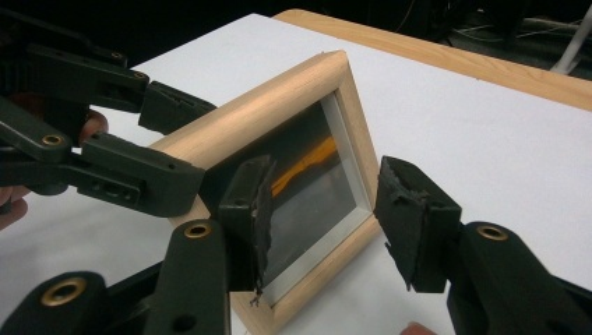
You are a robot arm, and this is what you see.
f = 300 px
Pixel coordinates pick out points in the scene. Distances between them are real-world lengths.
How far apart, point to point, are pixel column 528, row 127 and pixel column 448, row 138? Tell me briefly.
Around 2.9 inches, point to point.

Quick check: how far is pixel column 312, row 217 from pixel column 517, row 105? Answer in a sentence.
They're about 10.2 inches apart.

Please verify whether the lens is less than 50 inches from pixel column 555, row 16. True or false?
false

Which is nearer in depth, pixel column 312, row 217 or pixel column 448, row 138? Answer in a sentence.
Pixel column 312, row 217 is closer to the camera.

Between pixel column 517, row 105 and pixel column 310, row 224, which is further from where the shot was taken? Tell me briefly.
pixel column 517, row 105

